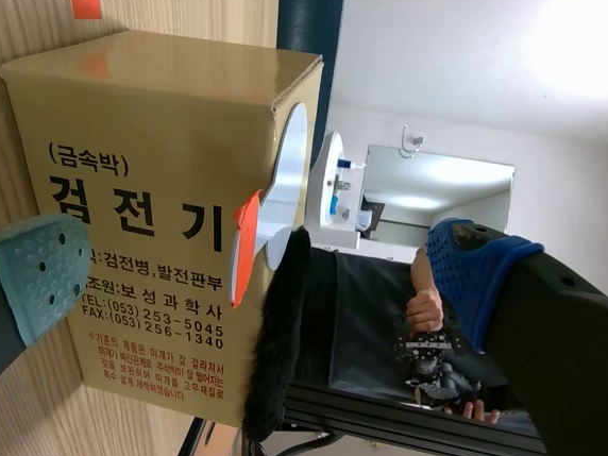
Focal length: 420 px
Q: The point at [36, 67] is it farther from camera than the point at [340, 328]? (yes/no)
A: No
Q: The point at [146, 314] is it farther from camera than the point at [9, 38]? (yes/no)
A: Yes
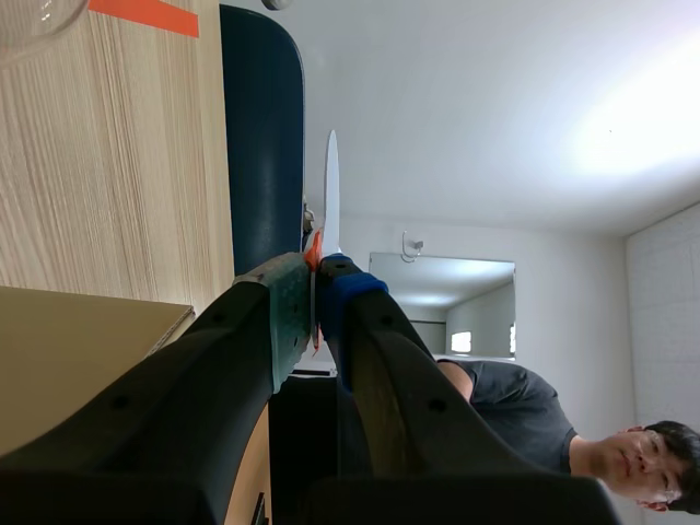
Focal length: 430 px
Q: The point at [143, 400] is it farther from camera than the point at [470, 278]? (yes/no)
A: No
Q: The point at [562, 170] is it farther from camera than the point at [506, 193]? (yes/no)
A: No
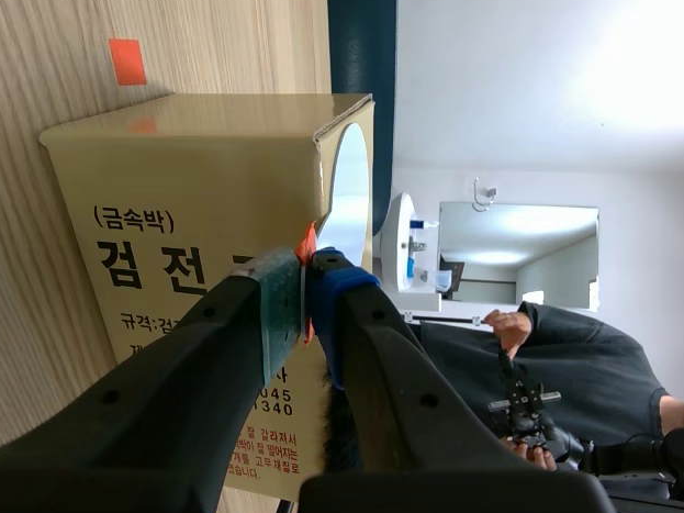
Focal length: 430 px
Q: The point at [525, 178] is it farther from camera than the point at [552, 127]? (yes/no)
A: Yes
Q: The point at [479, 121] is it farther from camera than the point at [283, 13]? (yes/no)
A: Yes
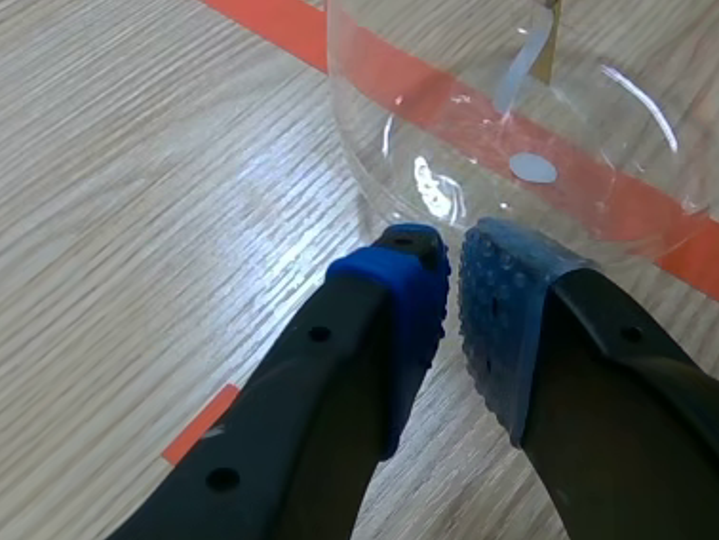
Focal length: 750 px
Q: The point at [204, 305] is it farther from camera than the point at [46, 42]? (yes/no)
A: No
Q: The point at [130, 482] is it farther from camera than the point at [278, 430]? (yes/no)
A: Yes
